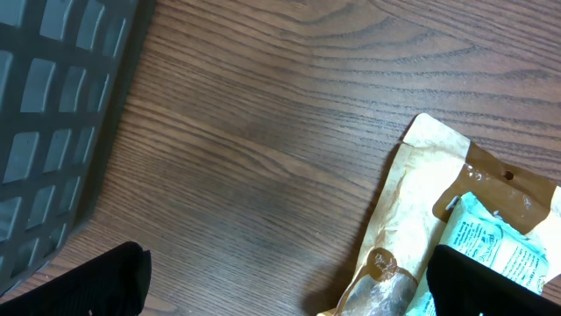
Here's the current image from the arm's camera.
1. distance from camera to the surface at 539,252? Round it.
about 19 centimetres
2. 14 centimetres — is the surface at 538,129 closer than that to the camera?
no
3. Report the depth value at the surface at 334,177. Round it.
about 23 centimetres
